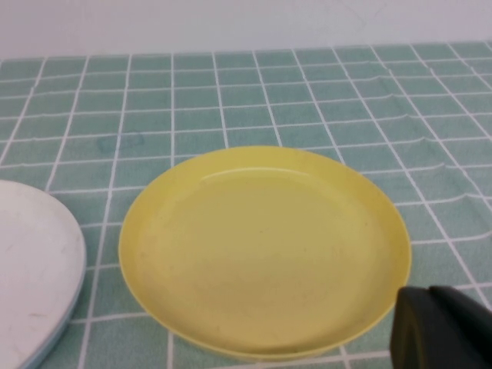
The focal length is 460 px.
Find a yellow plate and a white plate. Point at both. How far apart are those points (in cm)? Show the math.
Yellow plate: at (269, 254), depth ≈ 31.6 cm
White plate: at (41, 238), depth ≈ 32.3 cm
Gap in the image plane ≈ 15.7 cm
Depth gap = 32.3 − 31.6 = 0.7 cm
Straight-line distance = √(gap in the image plane² + depth gap²) = √(15.7² + 0.7²) = 15.7 cm
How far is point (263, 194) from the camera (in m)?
0.359
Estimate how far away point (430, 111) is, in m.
0.450
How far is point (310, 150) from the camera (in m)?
0.402
